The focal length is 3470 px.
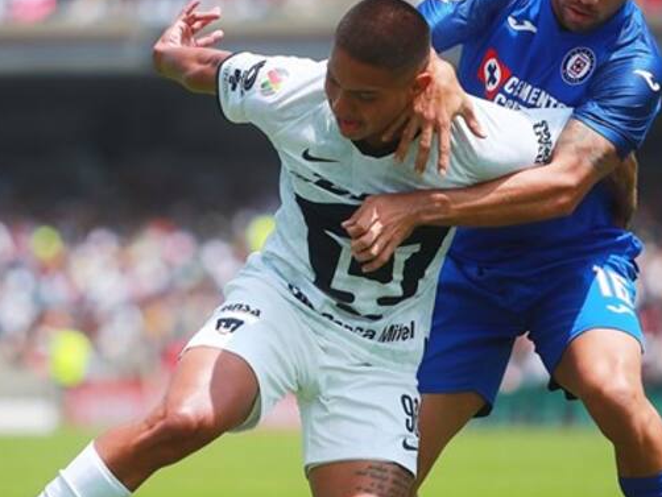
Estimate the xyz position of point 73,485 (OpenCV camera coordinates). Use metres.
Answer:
(-0.83, 0.76, 11.15)

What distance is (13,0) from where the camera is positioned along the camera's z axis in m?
62.5

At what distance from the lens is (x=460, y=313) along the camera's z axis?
14.0 metres

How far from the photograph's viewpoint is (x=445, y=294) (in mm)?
14138

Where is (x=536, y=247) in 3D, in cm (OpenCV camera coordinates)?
(81, -1, 1376)

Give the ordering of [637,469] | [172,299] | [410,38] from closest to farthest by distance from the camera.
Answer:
[410,38] → [637,469] → [172,299]

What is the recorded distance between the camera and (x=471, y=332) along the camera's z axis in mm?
13857

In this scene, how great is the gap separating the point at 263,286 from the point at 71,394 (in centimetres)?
4063

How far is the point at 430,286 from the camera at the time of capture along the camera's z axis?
41.1 ft

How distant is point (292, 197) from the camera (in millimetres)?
12431

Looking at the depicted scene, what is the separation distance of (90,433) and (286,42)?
42.2 feet

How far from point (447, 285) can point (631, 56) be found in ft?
4.61

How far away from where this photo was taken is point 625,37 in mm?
13446

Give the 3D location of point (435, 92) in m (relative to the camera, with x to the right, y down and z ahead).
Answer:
(0.35, -0.52, 11.55)

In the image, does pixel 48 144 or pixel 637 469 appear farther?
pixel 48 144

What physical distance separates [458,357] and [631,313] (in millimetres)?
706

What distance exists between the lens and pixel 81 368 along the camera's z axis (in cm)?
5421

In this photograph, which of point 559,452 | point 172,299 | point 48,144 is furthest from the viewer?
point 48,144

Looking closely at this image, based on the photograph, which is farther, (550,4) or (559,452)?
(559,452)

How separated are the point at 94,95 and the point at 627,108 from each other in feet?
185

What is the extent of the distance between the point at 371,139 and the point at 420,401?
4.37ft

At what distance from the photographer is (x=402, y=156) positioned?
11.6 meters

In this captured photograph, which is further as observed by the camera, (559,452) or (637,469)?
(559,452)
